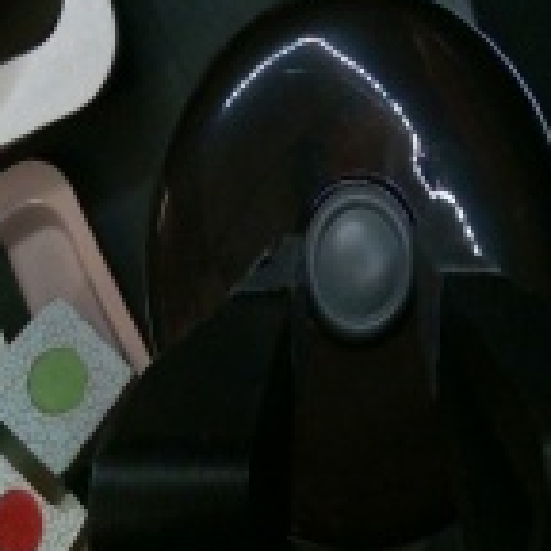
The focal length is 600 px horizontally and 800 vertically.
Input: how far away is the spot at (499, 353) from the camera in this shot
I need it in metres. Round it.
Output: approx. 0.09 m
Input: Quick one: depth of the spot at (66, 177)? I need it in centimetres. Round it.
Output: approx. 23 cm
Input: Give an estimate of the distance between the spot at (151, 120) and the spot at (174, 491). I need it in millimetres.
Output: approx. 170 mm
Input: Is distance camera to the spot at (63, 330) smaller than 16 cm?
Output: no
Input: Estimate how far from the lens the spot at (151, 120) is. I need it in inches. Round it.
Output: approx. 9 in
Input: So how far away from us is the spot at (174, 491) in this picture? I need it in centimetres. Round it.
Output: approx. 8 cm
